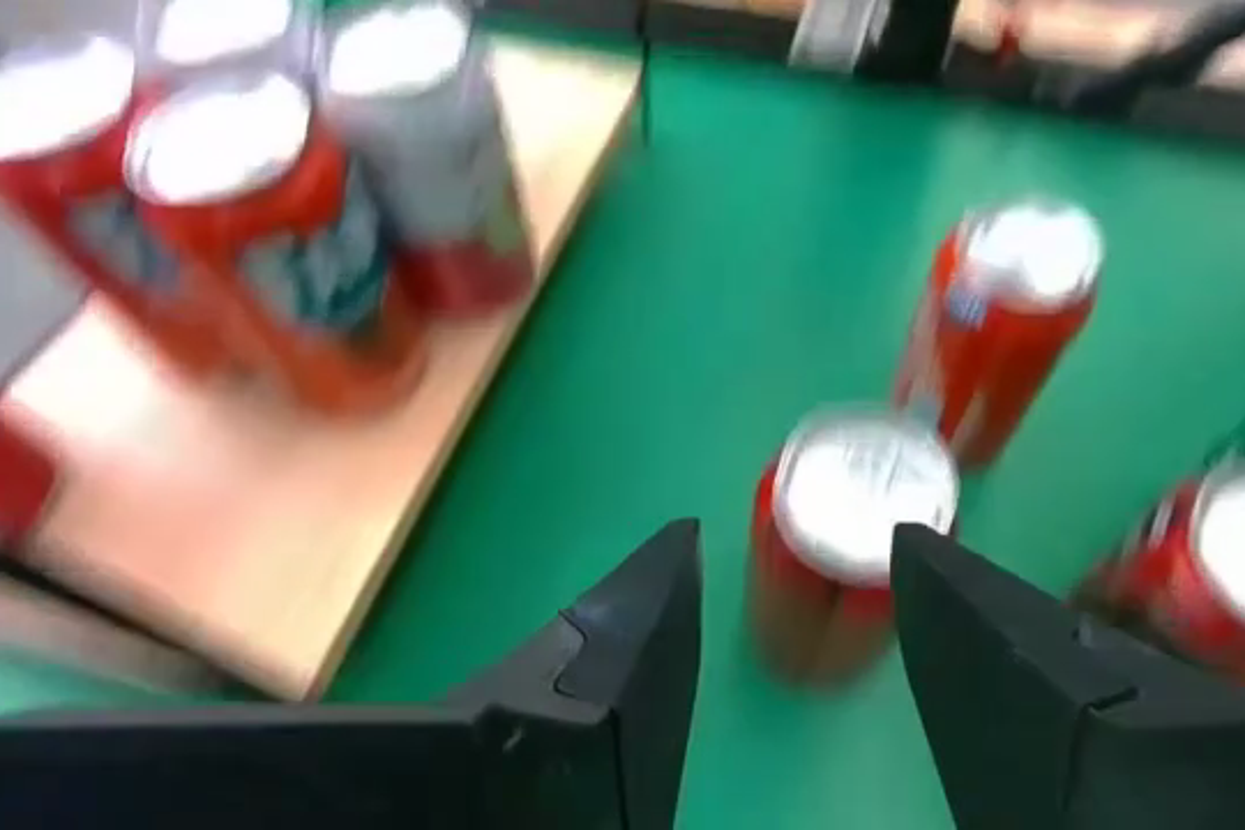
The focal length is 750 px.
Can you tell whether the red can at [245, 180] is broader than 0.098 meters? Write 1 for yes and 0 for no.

0

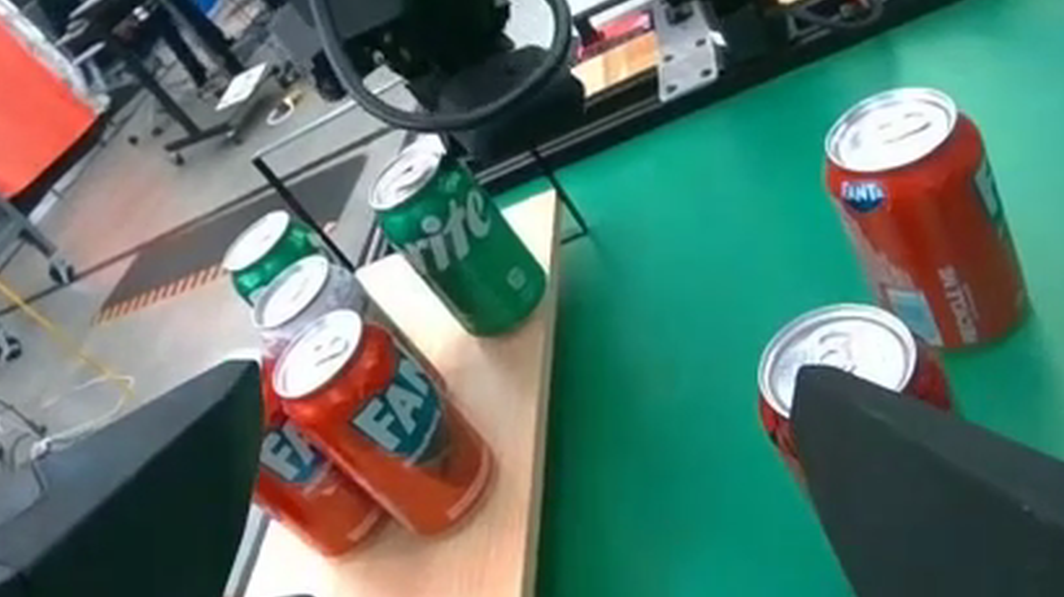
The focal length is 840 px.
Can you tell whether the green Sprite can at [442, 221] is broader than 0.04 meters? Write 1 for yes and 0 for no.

1

